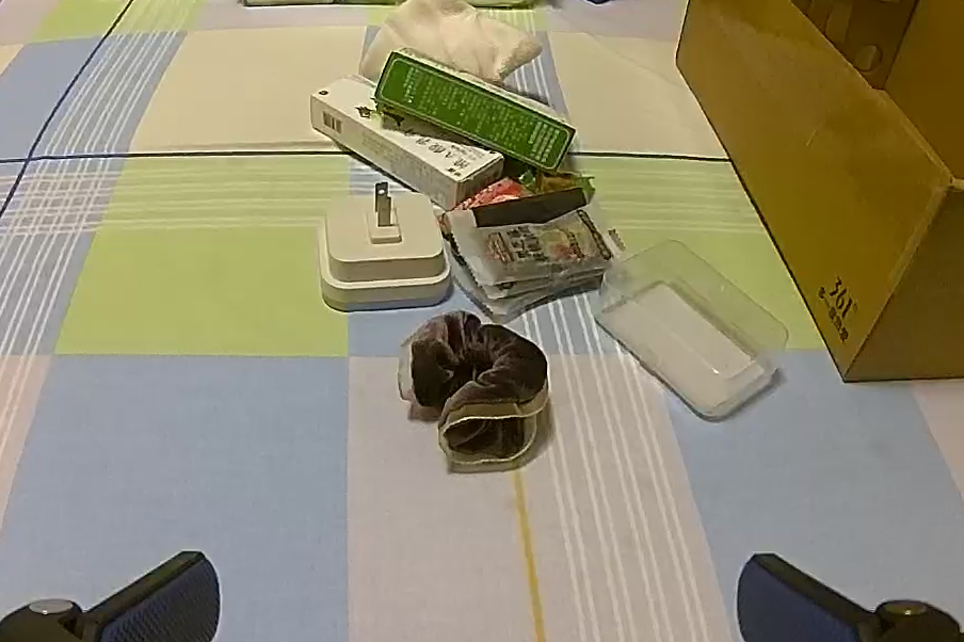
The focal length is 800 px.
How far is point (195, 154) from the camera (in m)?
0.46
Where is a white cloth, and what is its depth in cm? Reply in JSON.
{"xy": [433, 23], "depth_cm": 47.7}
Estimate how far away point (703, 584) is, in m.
0.30
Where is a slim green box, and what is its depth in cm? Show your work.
Pixel: (415, 86)
Endpoints: (381, 75), (569, 145)
Apparent size = √((569 − 381)² + (145 − 75)²) = 201 px
True size ≈ 11.4 cm
Depth = focal length × true size ÷ apparent size = 800 × 11.4 ÷ 201 = 45.4 cm
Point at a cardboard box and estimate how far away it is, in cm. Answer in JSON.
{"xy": [954, 217], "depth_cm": 30.3}
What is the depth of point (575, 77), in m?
0.56
